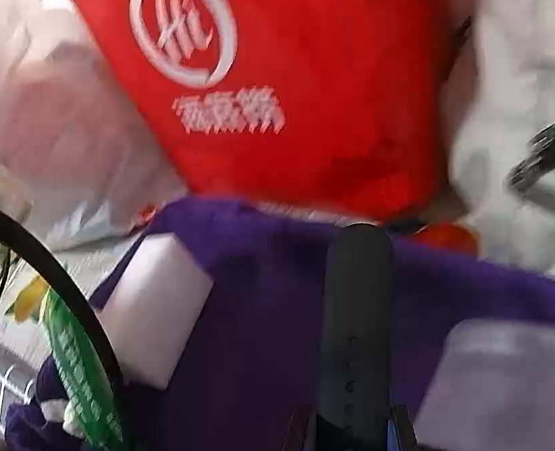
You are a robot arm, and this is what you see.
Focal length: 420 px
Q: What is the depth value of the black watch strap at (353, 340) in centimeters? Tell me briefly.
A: Somewhere near 11.0 cm.
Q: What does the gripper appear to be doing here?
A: It seems to be holding up a long black strap-like item over a purple cloth.
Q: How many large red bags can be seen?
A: Just one
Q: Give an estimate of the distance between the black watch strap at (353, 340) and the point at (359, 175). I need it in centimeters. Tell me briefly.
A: About 14.4 cm.
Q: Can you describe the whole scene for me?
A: A black strap-like object stands upright in front of a purple cloth, with a white block and a green packet on the left. Behind the cloth are a large red bag with white printing, a pale see-through plastic bag and some whitish material. A pale translucent item is at the lower right, and much of the view is blurry.
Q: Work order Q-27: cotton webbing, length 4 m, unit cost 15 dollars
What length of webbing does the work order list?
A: 4 m
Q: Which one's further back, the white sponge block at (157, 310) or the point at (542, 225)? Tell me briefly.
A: The white sponge block at (157, 310) is the more distant one.
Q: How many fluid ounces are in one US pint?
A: 16 fluid ounces
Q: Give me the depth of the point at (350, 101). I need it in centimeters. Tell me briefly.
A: It's about 20.3 cm away.
